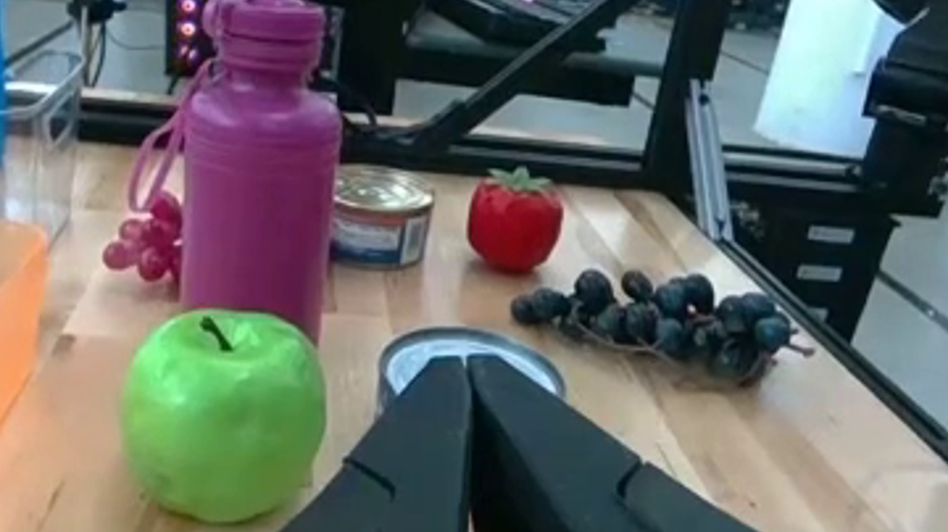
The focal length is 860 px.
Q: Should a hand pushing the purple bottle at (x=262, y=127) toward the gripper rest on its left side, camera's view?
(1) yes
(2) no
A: (1) yes
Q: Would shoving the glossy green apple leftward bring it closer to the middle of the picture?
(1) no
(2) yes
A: (1) no
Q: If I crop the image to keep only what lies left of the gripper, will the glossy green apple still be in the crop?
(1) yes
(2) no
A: (1) yes
